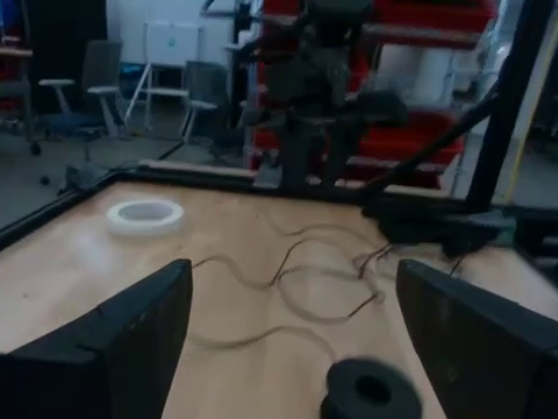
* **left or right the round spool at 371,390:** right
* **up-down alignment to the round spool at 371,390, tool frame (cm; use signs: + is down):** 15.5
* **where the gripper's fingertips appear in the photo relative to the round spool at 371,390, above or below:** above
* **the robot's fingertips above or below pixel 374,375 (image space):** above
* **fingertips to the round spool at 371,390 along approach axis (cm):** 11.2
